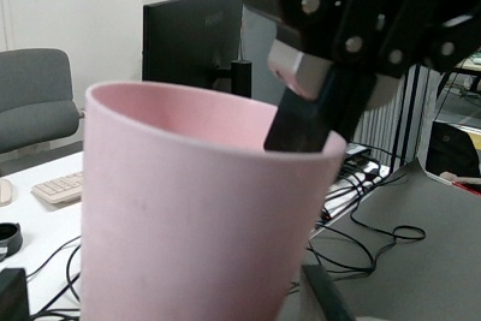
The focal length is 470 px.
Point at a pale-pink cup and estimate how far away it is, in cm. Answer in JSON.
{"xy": [197, 217], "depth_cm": 13.1}
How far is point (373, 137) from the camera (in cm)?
124.4
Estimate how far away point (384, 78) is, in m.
0.159
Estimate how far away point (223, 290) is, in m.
0.140
